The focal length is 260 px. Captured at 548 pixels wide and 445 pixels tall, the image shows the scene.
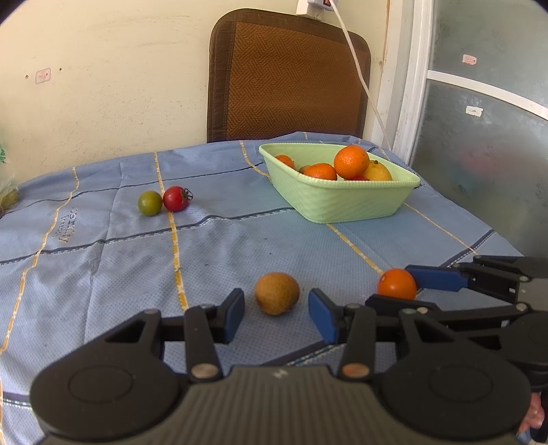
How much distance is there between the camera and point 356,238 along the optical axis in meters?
0.249

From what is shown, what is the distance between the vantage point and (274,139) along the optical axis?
0.475m

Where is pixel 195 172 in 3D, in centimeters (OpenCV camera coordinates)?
(-14.0, -10.4, 39.4)

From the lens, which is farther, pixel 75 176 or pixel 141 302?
pixel 75 176

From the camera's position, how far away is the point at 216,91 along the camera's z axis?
0.388 m

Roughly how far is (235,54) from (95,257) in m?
0.386

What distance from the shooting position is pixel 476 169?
408 mm

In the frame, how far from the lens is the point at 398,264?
0.218m

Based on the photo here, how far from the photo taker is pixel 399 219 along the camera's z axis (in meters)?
0.298

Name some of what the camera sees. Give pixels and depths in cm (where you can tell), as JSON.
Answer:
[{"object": "red tomato", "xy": [175, 198], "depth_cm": 25.2}, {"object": "white cable", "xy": [359, 69]}, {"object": "pale green basket", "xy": [342, 201], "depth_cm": 24.7}, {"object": "frosted door", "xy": [486, 137], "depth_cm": 36.0}, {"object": "green tomato", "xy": [150, 203], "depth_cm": 24.3}, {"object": "brown round fruit", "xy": [277, 293], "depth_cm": 15.1}]

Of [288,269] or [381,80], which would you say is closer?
[288,269]

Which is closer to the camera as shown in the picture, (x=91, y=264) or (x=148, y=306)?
(x=148, y=306)

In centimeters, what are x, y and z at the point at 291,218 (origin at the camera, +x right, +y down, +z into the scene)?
(1.2, -1.9, 27.3)

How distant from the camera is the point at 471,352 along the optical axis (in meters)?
0.056

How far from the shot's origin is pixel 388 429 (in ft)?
0.124

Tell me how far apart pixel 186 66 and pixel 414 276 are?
0.458 meters

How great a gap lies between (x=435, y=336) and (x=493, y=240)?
1.098 feet

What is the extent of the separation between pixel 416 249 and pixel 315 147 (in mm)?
223
